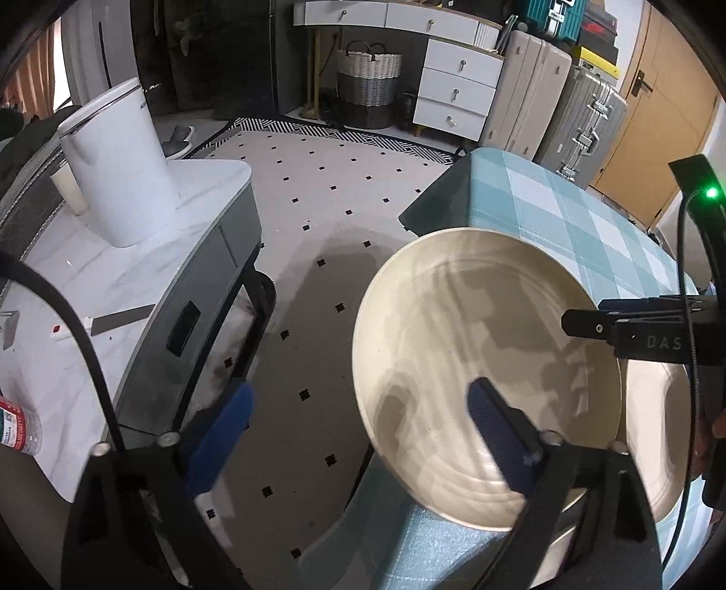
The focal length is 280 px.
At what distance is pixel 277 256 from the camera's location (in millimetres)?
750

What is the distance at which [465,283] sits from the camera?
0.616 feet

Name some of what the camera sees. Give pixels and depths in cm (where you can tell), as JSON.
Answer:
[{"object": "white cylindrical appliance", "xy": [123, 168]}, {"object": "cream plate", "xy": [454, 345], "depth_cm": 16.6}, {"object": "white marble-topped cabinet", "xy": [136, 282], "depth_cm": 26.9}]

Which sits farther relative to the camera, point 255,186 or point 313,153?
point 313,153

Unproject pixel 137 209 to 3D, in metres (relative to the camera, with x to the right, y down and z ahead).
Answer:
(-0.306, -0.126, 0.275)

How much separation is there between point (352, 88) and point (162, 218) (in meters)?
1.225

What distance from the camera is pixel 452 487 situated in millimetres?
111

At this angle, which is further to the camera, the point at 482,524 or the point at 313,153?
the point at 313,153

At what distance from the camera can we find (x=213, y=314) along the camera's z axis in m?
0.394

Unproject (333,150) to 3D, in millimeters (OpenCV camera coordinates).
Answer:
(-117, -659, 1092)

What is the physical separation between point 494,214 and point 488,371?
0.538 ft

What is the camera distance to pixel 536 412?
0.146 meters

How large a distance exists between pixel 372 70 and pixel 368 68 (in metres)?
0.022

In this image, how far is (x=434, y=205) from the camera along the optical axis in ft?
1.302

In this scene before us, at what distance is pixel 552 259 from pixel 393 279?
0.427ft

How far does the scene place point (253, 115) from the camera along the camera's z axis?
4.205 feet

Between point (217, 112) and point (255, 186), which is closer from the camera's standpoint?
point (255, 186)

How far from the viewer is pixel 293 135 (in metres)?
1.168
